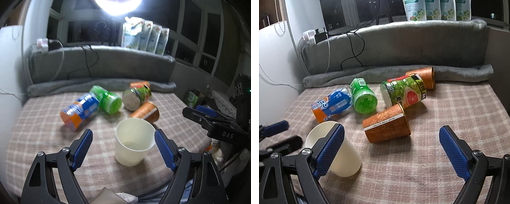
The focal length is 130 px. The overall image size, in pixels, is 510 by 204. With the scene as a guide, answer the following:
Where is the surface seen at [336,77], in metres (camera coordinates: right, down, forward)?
(-0.204, -0.099, 0.506)

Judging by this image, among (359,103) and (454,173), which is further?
(359,103)

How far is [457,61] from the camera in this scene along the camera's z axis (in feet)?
1.240

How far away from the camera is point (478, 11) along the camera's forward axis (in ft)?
2.256

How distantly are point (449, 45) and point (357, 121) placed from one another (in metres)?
0.376

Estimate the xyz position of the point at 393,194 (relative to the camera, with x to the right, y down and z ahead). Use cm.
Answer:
(1.3, 15.6, 17.2)

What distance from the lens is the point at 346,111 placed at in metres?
0.372

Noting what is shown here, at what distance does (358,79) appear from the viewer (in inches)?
15.28

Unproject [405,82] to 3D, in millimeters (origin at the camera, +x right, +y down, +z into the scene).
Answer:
(49, -46, 292)

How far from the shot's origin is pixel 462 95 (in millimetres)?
319

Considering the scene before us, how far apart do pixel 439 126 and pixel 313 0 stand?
94.7 centimetres

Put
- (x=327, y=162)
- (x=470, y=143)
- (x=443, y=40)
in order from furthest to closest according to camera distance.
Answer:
(x=443, y=40), (x=470, y=143), (x=327, y=162)

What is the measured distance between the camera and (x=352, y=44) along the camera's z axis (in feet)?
1.416

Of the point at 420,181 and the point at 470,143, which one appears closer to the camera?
the point at 420,181

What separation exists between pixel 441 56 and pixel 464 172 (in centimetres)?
40.7

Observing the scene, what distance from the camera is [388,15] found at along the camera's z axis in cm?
41.9

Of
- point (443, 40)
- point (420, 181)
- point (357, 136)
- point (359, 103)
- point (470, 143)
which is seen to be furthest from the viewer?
point (443, 40)

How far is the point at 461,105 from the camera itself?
29.3cm

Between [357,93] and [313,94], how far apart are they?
0.973 ft

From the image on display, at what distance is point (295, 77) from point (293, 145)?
1.939 feet

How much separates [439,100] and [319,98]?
429mm

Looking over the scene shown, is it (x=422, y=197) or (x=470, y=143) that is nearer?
(x=422, y=197)

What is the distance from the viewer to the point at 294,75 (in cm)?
53.9
